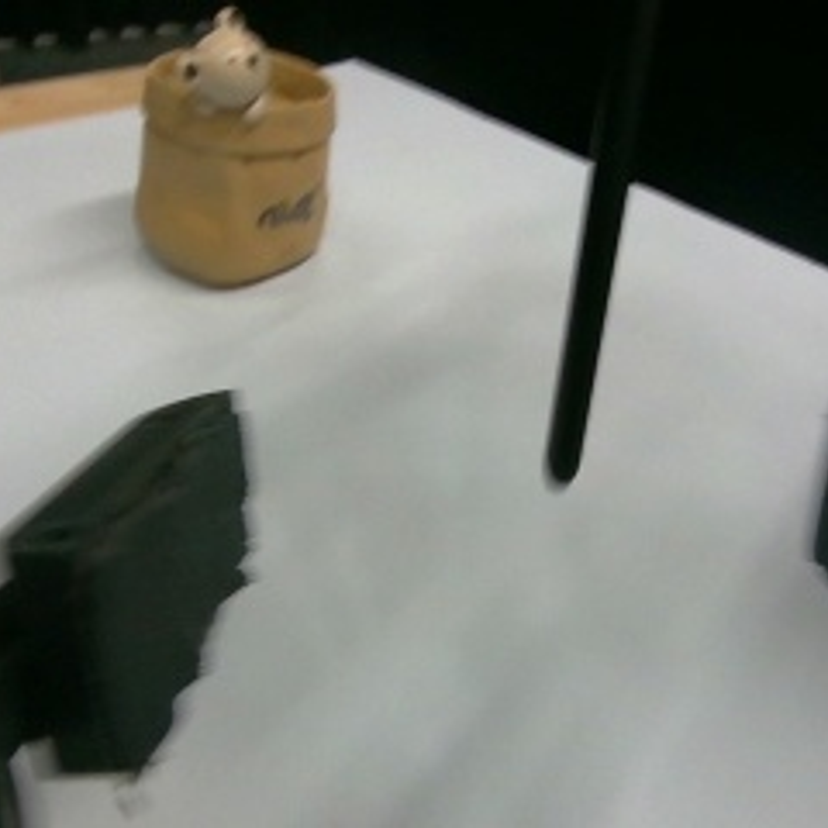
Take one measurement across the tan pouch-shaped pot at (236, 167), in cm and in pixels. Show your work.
True span ~ 7.6 cm
Opposite edges: (141, 140), (330, 158)
Span in pixels = sqrt((330 - 141)**2 + (158 - 140)**2) = 190 px
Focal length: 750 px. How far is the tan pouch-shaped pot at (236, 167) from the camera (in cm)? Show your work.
Distance from the camera = focal length * true span / span in pixels = 750 * 7.6 / 190 = 30.0 cm
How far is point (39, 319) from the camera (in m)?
0.29
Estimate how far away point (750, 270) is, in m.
0.45
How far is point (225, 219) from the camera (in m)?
0.30
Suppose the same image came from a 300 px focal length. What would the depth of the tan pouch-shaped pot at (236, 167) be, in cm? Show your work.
Distance from the camera = focal length * true span / span in pixels = 300 * 7.6 / 190 = 12.0 cm
